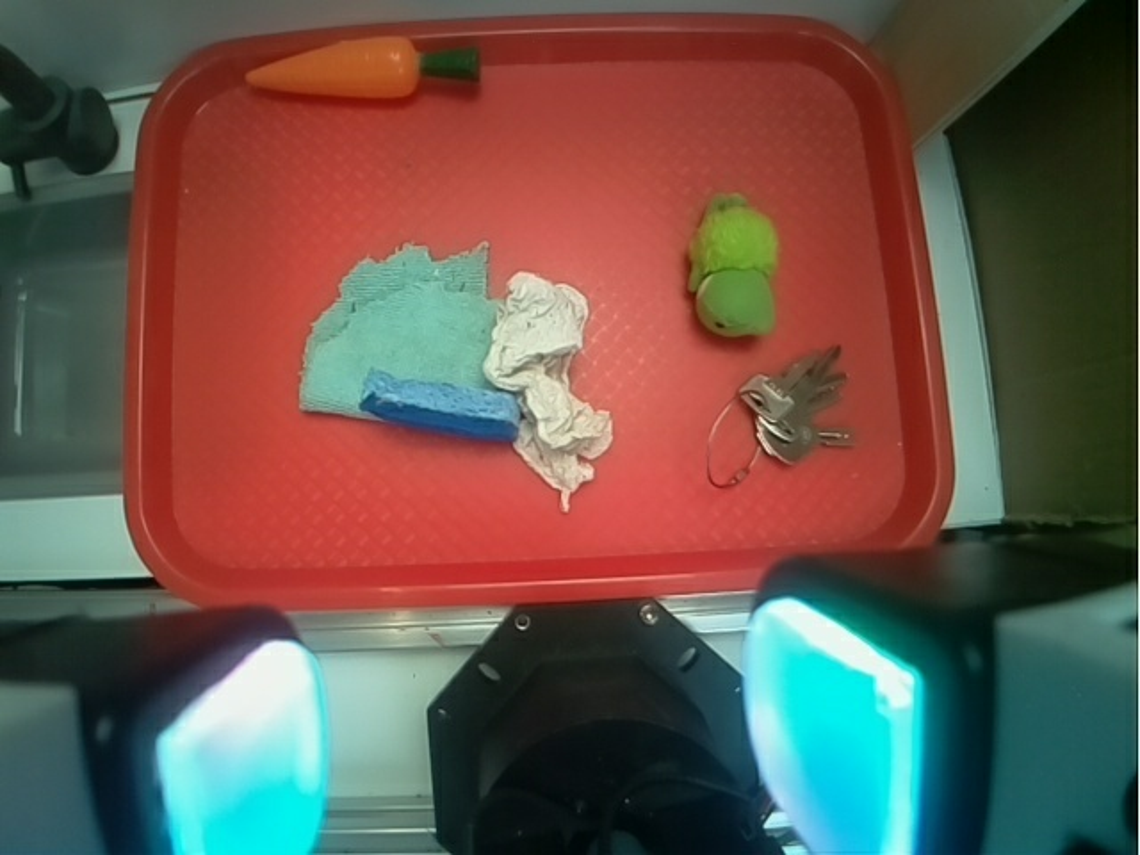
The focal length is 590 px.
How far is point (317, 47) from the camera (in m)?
0.298
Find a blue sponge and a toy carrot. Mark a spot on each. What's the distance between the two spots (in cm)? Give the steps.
Blue sponge: at (440, 407), depth ≈ 26.4 cm
Toy carrot: at (355, 68), depth ≈ 29.7 cm
Difference in the image plane ≈ 18.7 cm
Depth difference = 29.7 - 26.4 = 3.3 cm
Total distance = sqrt(difference in the image plane^2 + depth difference^2) = sqrt(18.7^2 + 3.3^2) = 19.0 cm
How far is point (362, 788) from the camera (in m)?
0.281
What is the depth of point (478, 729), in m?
0.258
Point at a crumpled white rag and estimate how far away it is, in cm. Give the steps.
Position in the image: (544, 374)
Edges: (522, 271), (569, 503)
Apparent size = sqrt((569 - 522)^2 + (503 - 271)^2) = 237 px
Actual size ≈ 11.4 cm
Depth = focal length * actual size / apparent size = 590 * 11.4 / 237 = 28.4 cm
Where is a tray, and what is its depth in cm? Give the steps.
Position in the image: (606, 196)
Edges: (129, 327), (932, 295)
Apparent size = sqrt((932 - 129)^2 + (327 - 295)^2) = 804 px
Actual size ≈ 40.6 cm
Depth = focal length * actual size / apparent size = 590 * 40.6 / 804 = 29.8 cm
